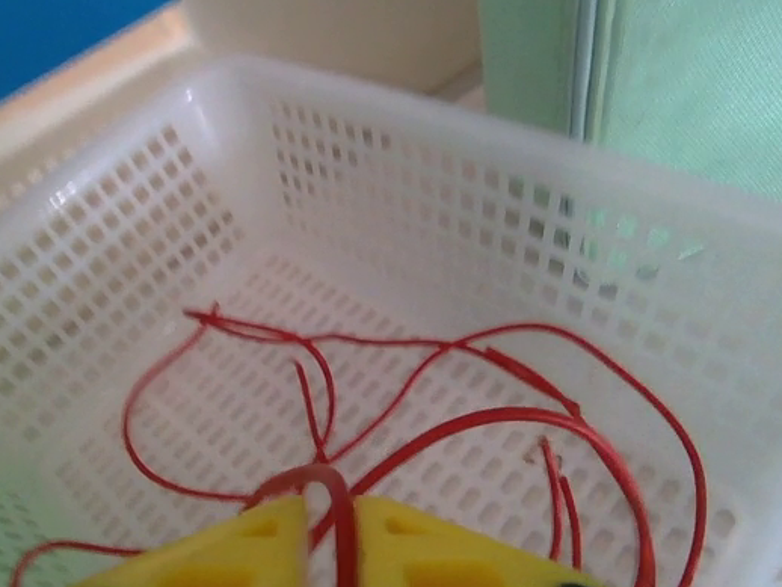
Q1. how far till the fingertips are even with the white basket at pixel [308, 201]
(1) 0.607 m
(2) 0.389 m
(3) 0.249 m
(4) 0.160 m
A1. (3) 0.249 m

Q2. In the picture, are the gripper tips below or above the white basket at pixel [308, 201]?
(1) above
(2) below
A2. (2) below

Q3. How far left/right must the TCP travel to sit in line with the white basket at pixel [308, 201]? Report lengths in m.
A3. left by 0.010 m

